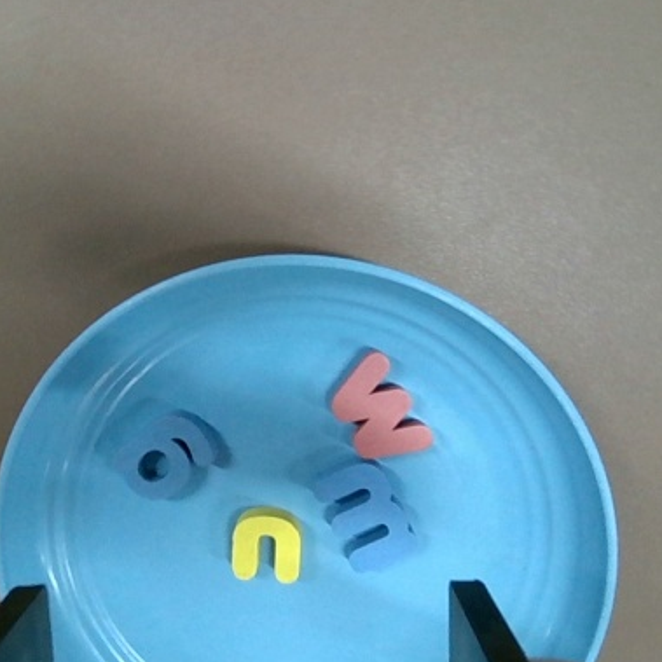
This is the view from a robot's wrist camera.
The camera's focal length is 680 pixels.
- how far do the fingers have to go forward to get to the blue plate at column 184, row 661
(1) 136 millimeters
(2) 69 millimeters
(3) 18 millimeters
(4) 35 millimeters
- 2
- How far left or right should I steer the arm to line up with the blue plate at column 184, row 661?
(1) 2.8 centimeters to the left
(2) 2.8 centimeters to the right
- 1
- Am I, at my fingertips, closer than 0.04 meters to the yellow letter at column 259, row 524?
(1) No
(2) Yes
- 1
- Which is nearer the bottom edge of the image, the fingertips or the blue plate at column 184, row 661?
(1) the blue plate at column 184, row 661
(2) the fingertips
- 1
